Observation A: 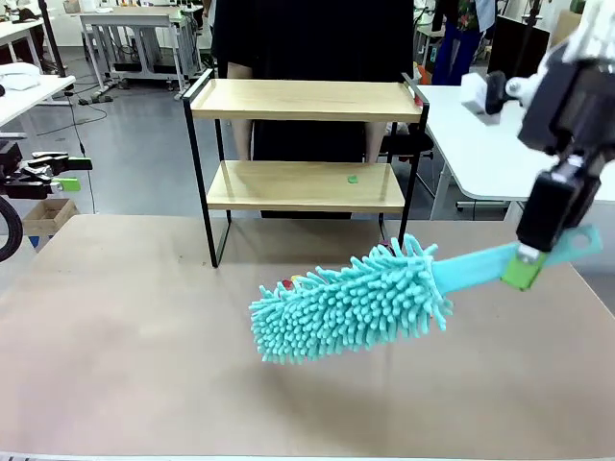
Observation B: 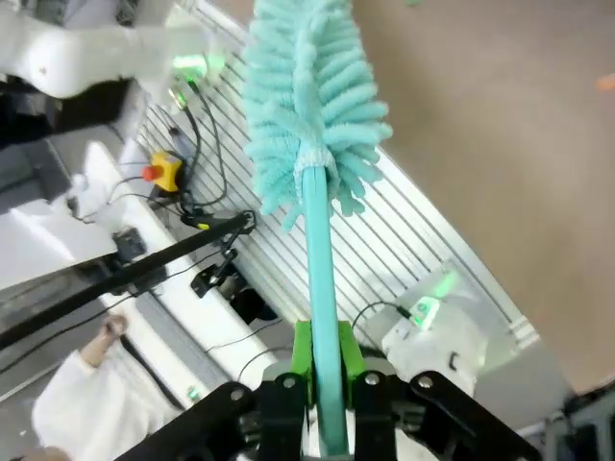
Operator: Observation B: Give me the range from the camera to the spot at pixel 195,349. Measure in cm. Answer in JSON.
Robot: {"answer_cm": 88.7}
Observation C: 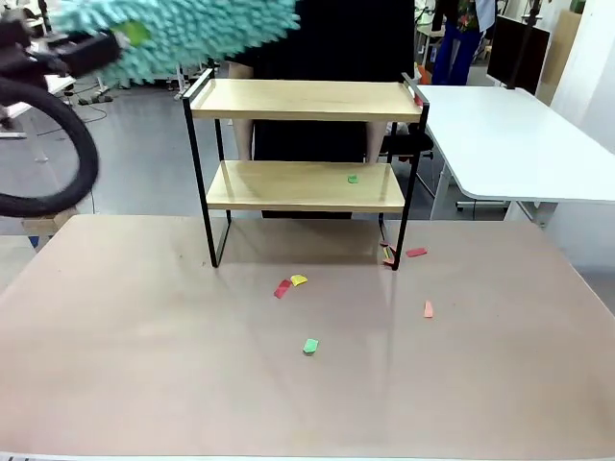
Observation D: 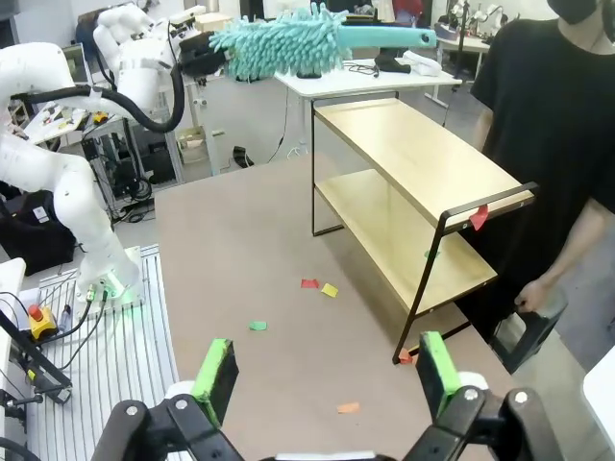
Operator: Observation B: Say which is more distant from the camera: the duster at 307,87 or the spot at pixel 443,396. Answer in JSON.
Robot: {"answer": "duster at 307,87"}
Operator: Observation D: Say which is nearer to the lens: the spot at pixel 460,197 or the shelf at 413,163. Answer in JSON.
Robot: {"answer": "spot at pixel 460,197"}
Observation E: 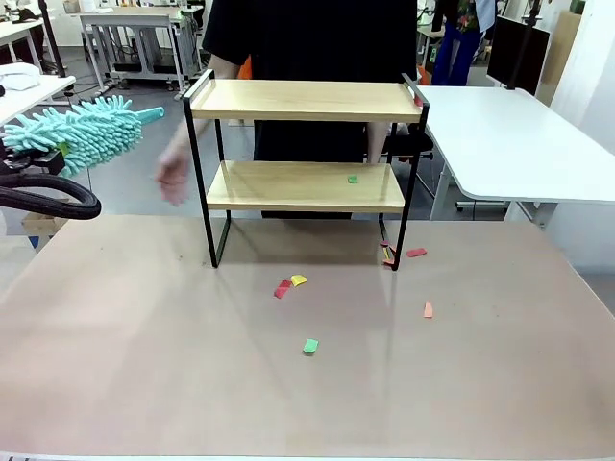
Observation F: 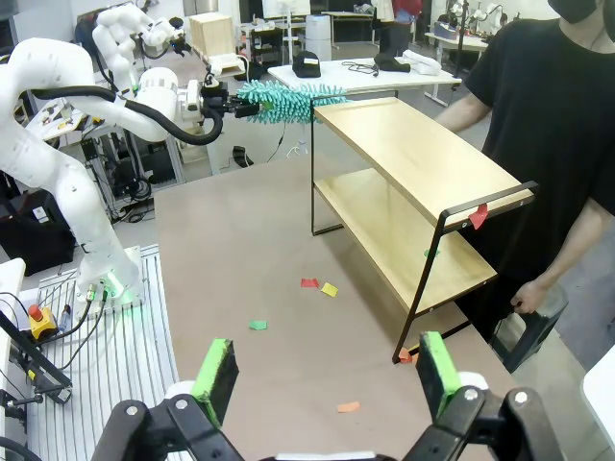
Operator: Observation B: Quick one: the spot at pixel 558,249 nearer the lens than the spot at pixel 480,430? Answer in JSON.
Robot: {"answer": false}
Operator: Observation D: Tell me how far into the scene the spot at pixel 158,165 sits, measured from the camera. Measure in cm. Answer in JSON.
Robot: {"answer_cm": 245.1}
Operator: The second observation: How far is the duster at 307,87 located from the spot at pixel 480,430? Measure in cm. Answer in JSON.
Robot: {"answer_cm": 13.7}
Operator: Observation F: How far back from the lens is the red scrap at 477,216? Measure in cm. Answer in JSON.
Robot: {"answer_cm": 39.1}
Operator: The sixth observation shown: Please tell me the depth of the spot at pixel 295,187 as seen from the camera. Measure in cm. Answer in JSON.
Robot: {"answer_cm": 102.8}
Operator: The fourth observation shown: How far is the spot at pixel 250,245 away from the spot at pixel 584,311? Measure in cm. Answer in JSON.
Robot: {"answer_cm": 181.5}
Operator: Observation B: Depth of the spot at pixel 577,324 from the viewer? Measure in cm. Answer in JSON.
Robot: {"answer_cm": 34.9}
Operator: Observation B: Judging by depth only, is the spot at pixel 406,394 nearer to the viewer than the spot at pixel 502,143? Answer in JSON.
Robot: {"answer": true}
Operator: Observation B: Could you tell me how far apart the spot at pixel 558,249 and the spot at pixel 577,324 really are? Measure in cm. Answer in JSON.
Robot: {"answer_cm": 11.5}
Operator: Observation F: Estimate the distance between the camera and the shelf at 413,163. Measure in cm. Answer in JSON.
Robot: {"answer_cm": 50.0}
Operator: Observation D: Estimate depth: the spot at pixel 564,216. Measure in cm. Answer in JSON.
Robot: {"answer_cm": 57.1}
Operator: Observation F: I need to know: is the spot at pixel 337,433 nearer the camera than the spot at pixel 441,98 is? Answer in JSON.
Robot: {"answer": true}
